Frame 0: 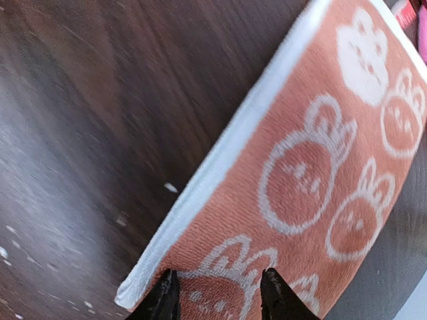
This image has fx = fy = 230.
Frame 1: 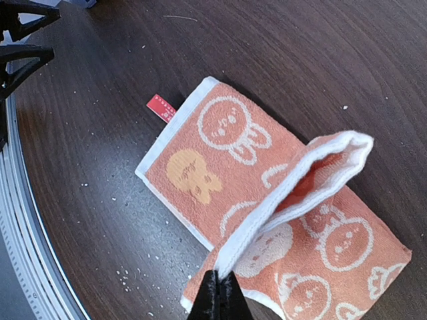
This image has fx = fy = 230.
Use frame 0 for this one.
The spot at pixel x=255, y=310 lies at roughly 10.3 cm from the camera.
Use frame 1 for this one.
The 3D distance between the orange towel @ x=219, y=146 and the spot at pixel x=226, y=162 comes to 1.5 cm.
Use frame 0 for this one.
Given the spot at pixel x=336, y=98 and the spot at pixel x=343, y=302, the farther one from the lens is the spot at pixel x=343, y=302.
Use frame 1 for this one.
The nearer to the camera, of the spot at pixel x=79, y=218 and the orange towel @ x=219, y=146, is the orange towel @ x=219, y=146.
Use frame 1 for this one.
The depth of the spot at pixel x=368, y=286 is 15.0 cm.
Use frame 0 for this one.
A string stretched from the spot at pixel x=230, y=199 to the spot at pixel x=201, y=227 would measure 1.7 cm.
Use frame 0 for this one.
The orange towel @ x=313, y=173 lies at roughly 10.5 cm from the camera.
